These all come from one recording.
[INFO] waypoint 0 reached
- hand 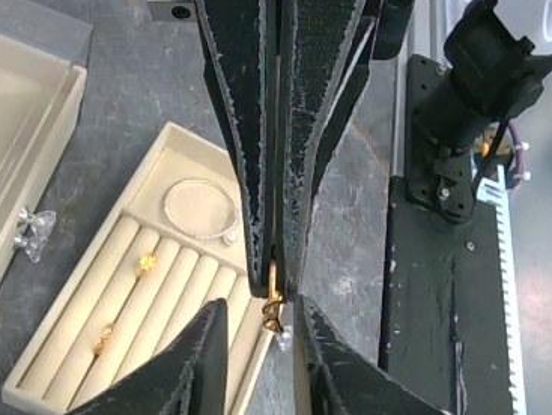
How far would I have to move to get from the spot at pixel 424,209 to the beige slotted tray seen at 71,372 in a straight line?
0.339 metres

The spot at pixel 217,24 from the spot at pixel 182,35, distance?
0.441 metres

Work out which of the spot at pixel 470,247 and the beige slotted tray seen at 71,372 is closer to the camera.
The beige slotted tray seen at 71,372

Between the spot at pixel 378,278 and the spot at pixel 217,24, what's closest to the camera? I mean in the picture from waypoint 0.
The spot at pixel 217,24

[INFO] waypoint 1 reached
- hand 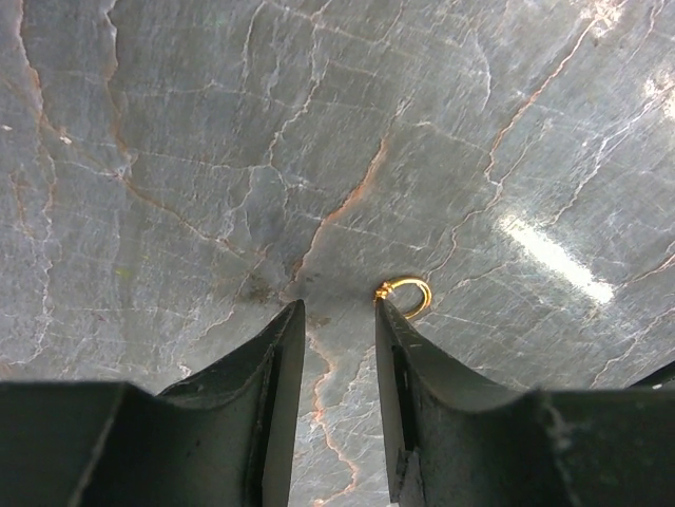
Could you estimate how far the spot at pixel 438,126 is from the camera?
0.120 metres

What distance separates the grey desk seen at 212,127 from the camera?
0.115 metres

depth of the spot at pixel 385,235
0.141 metres

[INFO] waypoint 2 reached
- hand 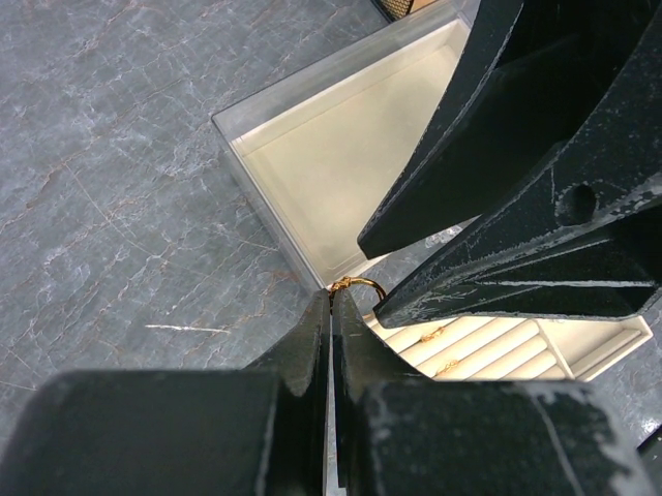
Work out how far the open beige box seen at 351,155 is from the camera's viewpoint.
0.332 metres

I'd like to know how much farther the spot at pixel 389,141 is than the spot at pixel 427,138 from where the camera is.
0.213 metres

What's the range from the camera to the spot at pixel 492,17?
0.101 metres

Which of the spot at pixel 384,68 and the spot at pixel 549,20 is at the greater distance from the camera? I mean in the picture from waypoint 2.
The spot at pixel 384,68

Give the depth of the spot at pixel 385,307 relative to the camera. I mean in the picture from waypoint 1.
0.136 metres

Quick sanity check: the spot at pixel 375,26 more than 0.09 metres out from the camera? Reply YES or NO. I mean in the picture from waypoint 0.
YES

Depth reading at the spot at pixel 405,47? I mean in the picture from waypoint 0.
0.669 metres

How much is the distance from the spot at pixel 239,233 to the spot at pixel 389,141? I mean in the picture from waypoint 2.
0.150 metres

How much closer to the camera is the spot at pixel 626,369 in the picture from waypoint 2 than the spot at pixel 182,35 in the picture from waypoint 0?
0.175 metres

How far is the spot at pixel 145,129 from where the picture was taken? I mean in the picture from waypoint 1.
0.114 metres

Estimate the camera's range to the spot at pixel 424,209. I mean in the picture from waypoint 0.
0.543 metres

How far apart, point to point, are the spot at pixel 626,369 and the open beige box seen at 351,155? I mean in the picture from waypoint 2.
0.321 metres

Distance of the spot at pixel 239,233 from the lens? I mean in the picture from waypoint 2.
0.353 metres

